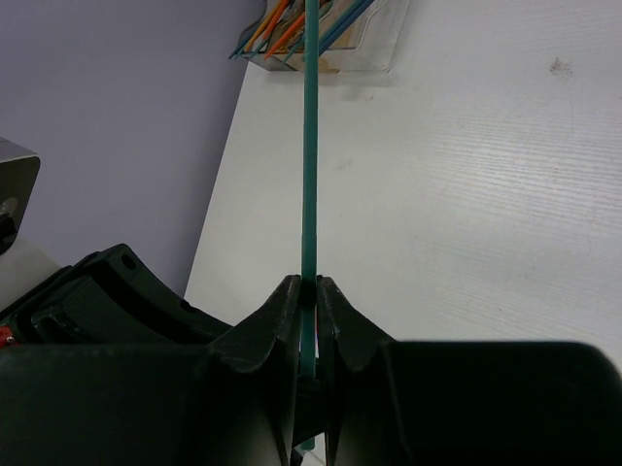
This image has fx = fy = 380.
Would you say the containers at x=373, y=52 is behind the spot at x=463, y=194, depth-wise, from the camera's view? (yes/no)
yes
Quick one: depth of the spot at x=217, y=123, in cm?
~66.9cm
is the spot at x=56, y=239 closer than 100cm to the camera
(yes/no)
yes
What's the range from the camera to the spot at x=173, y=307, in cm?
~16.5cm
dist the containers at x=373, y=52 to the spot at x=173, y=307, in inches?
~16.2in
